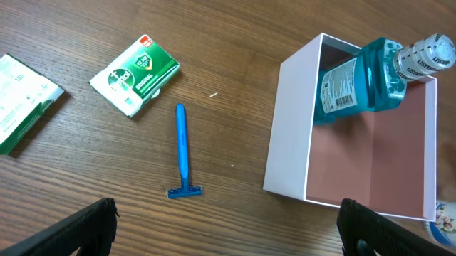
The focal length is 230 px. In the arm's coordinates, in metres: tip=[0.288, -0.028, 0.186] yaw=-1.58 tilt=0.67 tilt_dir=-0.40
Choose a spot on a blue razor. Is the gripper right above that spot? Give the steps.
Blue razor: at (187, 190)
Where the gripper would land: (181, 180)
Error right in the image ≈ 0.008 m
Error up in the image ≈ -0.012 m
Image right, in the arm's axes = (cos(yaw), sin(yaw)) = (cos(-1.58), sin(-1.58)) = (-0.009, -1.000)
Image up, in the arm's axes = (-sin(yaw), cos(yaw)) = (1.000, -0.009)
Move = error right × image right + error up × image up = 0.008 × (-0.009, -1.000) + (-0.012) × (1.000, -0.009) = (-0.012, -0.008) m
New position = tip + move = (0.288, -0.028) + (-0.012, -0.008) = (0.276, -0.036) m
Distance to move = √((-0.012)² + (-0.008)²) = 0.014 m
Lined up (within 0.02 m)? 0.014 < 0.02, so yes
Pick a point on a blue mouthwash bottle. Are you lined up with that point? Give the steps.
Blue mouthwash bottle: at (363, 85)
Where the gripper would land: (181, 180)
Error right in the image ≈ 0.185 m
Error up in the image ≈ 0.107 m
Image right, in the arm's axes = (cos(yaw), sin(yaw)) = (cos(-1.58), sin(-1.58)) = (-0.009, -1.000)
Image up, in the arm's axes = (-sin(yaw), cos(yaw)) = (1.000, -0.009)
Move = error right × image right + error up × image up = 0.185 × (-0.009, -1.000) + 0.107 × (1.000, -0.009) = (0.105, -0.186) m
New position = tip + move = (0.288, -0.028) + (0.105, -0.186) = (0.393, -0.214) m
Distance to move = √(0.105² + (-0.186)²) = 0.214 m
Lined up (within 0.02 m)? 0.214 ≥ 0.02, so no
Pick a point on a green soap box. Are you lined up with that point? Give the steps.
Green soap box: at (133, 77)
Where the gripper would land: (181, 180)
Error right in the image ≈ -0.059 m
Error up in the image ≈ 0.114 m
Image right, in the arm's axes = (cos(yaw), sin(yaw)) = (cos(-1.58), sin(-1.58)) = (-0.009, -1.000)
Image up, in the arm's axes = (-sin(yaw), cos(yaw)) = (1.000, -0.009)
Move = error right × image right + error up × image up = -0.059 × (-0.009, -1.000) + 0.114 × (1.000, -0.009) = (0.115, 0.058) m
New position = tip + move = (0.288, -0.028) + (0.115, 0.058) = (0.403, 0.030) m
Distance to move = √(0.115² + 0.058²) = 0.129 m
Lined up (within 0.02 m)? 0.129 ≥ 0.02, so no
